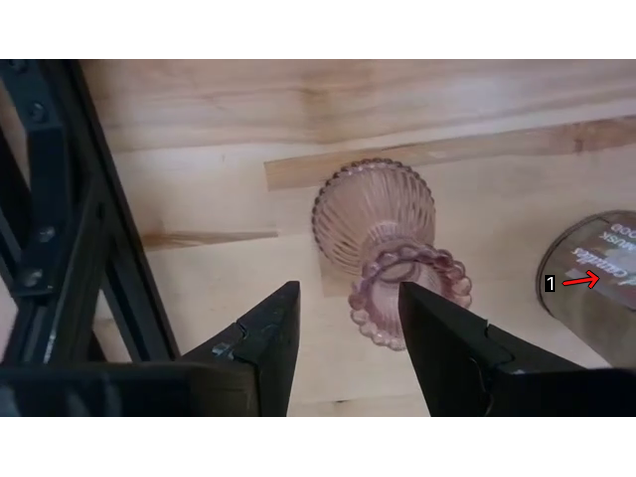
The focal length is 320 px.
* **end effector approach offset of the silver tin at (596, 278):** 3 centimetres
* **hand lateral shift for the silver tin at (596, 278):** right: 11 centimetres
